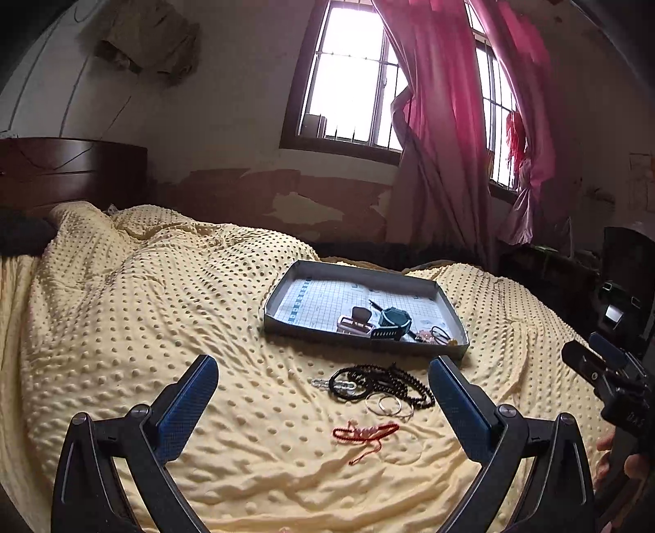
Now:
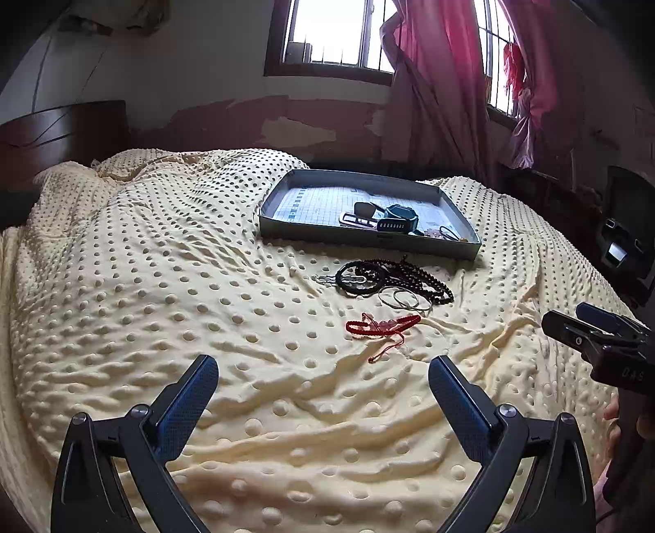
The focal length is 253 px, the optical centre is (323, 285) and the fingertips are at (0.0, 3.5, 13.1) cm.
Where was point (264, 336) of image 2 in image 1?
[263, 437]
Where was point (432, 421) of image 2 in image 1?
[395, 513]
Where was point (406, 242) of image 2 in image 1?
[397, 346]
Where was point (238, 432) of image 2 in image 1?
[239, 511]
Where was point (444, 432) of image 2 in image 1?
[403, 522]
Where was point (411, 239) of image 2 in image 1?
[402, 344]
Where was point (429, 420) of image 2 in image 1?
[392, 513]
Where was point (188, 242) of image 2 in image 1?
[198, 335]
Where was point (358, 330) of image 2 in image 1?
[343, 436]
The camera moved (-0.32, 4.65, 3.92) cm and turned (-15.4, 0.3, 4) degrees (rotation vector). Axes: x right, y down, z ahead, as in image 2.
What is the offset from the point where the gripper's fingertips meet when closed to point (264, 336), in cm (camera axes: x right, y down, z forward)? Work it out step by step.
Match in image 1: (263, 437)
Lens distortion: too large to triangulate
Depth ≈ 18.8 cm
Right of the camera ≈ -4.5 cm
Down from the camera ≈ 3.9 cm
From the fingertips = (right, down, depth) − fingertips = (-4.5, 3.9, 18.8) − (0.0, 3.5, 13.1) = (-4.5, 0.4, 5.7) cm
Between the fingers? no
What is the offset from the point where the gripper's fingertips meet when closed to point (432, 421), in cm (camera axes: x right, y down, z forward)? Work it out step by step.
Match in image 1: (395, 513)
Lens distortion: too large to triangulate
Depth ≈ 13.6 cm
Right of the camera ≈ 7.1 cm
Down from the camera ≈ 8.8 cm
From the fingertips = (right, down, depth) − fingertips = (7.1, 8.8, 13.6) − (0.0, 3.5, 13.1) = (7.1, 5.3, 0.5) cm
Between the fingers? no
